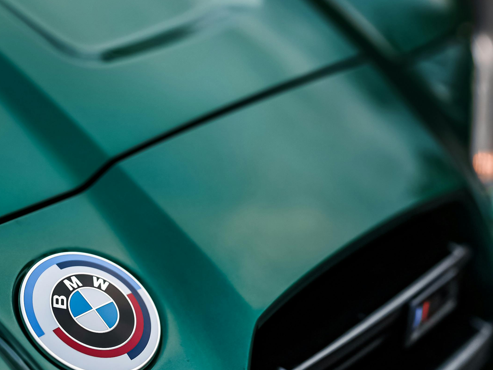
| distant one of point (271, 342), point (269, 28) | point (269, 28) |
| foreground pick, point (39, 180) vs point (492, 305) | point (39, 180) |
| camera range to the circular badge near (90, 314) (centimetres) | 74 |
